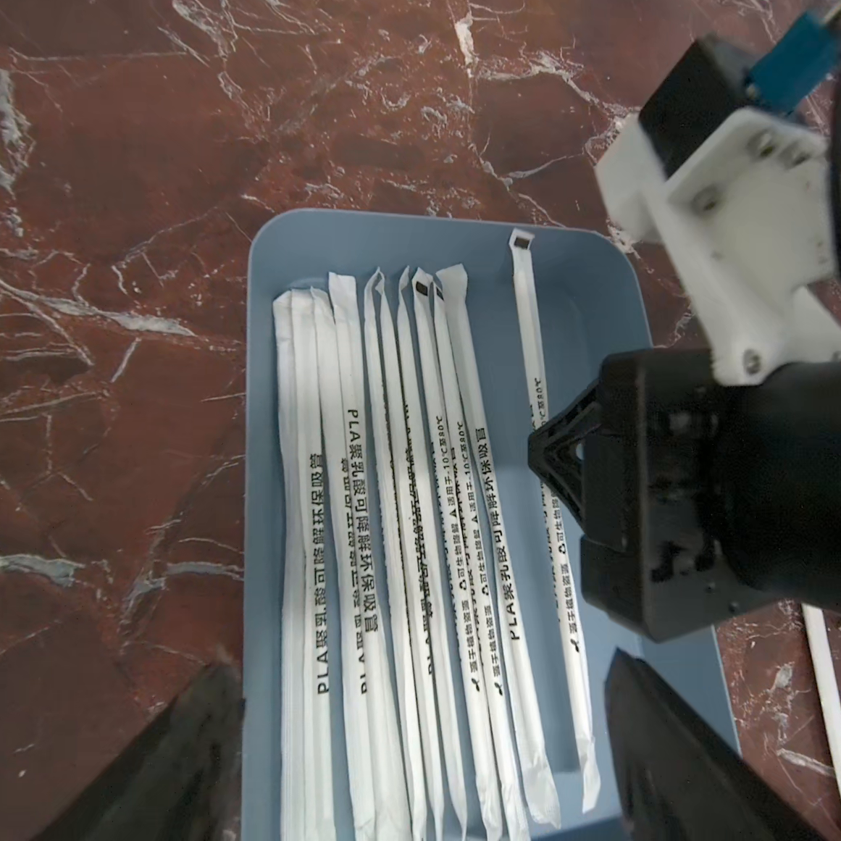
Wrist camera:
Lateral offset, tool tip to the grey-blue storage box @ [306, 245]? 5 cm to the left
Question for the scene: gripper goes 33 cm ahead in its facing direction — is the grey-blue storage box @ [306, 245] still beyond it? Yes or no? No
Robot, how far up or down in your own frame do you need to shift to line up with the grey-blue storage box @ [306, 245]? 5 cm up
